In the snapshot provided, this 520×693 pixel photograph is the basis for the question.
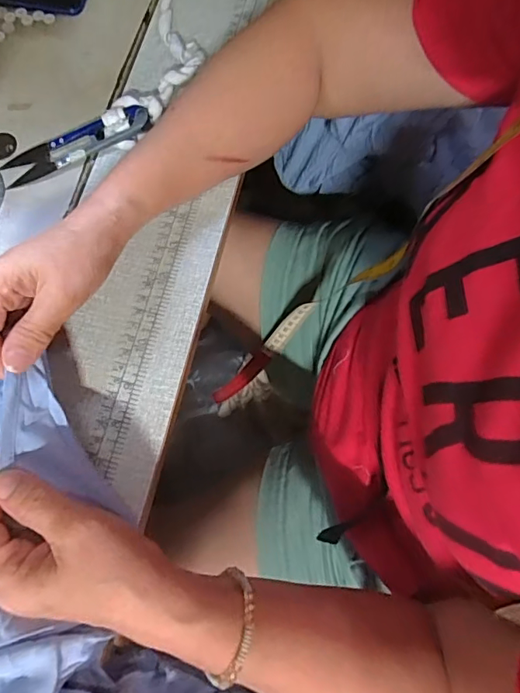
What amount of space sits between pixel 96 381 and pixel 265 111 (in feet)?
0.721

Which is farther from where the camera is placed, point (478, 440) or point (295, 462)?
point (295, 462)

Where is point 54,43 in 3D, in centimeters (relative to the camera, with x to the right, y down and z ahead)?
(-17.7, -26.2, 37.8)

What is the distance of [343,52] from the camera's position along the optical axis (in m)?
0.316

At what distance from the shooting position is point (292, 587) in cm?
34.1

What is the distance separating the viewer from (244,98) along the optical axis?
31.4 centimetres

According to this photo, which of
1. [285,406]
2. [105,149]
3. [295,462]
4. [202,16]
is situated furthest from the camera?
[285,406]

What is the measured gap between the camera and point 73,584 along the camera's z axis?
25.0 cm

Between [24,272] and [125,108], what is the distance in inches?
6.61

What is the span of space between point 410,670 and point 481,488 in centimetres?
12.2

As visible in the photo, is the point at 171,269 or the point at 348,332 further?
the point at 348,332

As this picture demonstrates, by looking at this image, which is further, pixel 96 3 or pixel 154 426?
pixel 96 3

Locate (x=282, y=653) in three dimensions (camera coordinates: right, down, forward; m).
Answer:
(0.010, 0.161, 0.289)

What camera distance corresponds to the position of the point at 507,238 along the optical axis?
0.273m

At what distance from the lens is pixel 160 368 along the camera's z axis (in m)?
0.334

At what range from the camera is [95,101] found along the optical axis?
0.372 metres

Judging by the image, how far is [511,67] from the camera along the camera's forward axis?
10.78 inches

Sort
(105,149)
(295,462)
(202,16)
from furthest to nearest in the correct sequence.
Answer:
(295,462) > (202,16) > (105,149)

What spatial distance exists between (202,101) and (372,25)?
0.396 feet

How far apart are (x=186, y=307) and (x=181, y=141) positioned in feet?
0.372

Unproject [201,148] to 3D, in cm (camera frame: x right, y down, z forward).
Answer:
(-4.0, -13.4, 31.1)

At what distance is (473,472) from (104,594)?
7.61 inches

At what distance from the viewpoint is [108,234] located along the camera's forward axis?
28.9 centimetres
